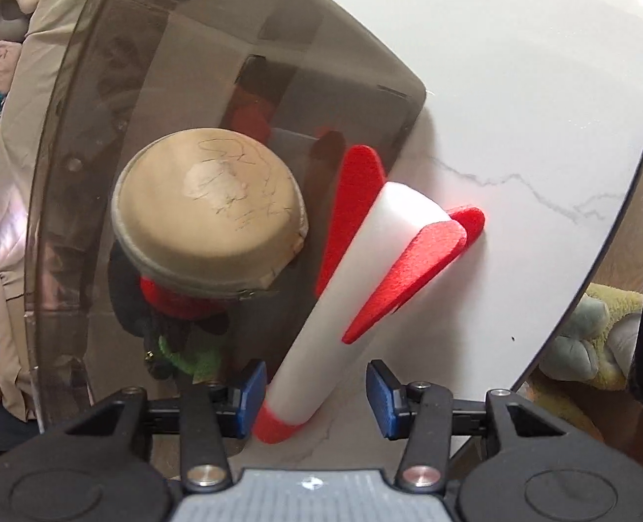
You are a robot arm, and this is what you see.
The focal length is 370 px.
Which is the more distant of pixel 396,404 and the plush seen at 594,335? the plush seen at 594,335
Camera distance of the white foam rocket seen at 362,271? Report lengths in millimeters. 113 mm
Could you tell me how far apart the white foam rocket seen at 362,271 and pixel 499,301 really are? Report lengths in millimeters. 56 mm
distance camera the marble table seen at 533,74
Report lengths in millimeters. 113 mm
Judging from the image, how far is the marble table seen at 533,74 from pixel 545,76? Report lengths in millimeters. 5 mm
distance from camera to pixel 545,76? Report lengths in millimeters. 110 mm
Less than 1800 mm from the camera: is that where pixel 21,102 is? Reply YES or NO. YES
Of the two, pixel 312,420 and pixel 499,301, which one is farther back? pixel 312,420
